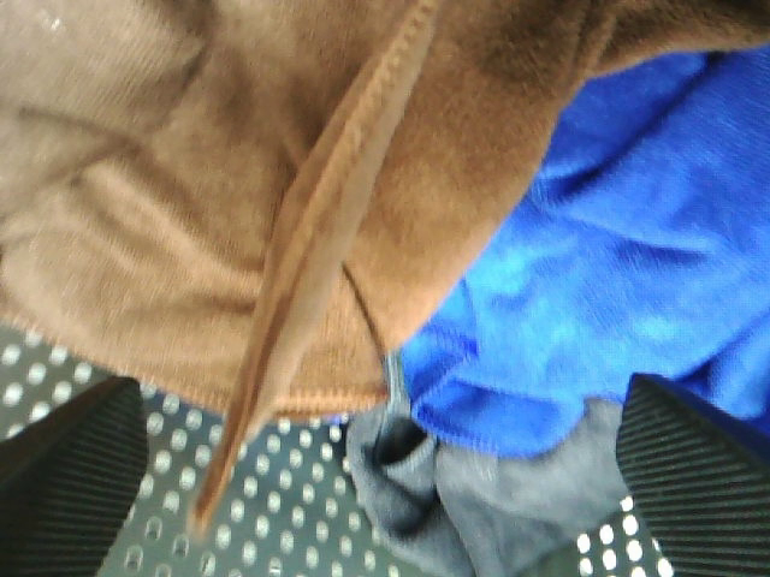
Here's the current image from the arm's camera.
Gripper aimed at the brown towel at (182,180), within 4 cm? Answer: no
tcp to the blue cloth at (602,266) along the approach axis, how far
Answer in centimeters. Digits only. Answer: 5.2
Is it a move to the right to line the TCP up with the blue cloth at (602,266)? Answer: yes
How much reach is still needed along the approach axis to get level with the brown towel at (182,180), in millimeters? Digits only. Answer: 74
